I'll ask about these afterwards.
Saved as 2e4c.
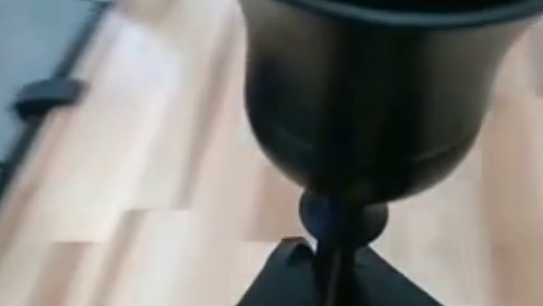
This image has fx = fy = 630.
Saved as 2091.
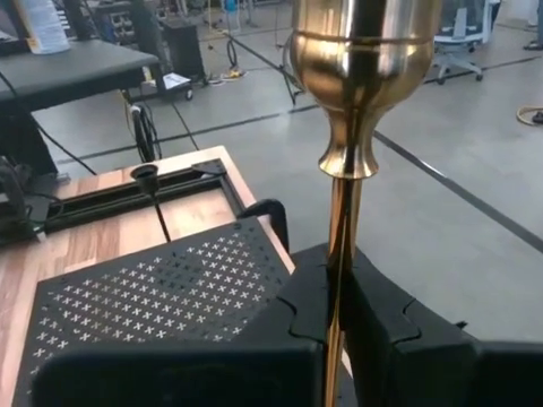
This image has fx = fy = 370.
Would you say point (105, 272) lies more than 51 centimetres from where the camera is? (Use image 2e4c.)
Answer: No
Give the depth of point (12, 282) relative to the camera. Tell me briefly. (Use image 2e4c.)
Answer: I'd estimate 37.4 centimetres.
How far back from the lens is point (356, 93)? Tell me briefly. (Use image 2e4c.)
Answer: The depth is 6.9 centimetres.
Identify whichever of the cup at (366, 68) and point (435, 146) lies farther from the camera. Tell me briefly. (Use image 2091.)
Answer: The more distant is point (435, 146).
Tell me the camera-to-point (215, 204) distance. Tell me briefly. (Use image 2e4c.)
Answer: Approximately 38.7 centimetres.
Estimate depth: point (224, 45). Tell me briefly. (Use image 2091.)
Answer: I'd say 470.2 centimetres.
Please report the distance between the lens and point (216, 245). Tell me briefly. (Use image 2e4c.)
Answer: Estimated at 36.4 centimetres.
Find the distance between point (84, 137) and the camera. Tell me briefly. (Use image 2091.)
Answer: 304.4 centimetres.
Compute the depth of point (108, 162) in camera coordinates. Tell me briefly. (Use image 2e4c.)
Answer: 43.2 centimetres or so.
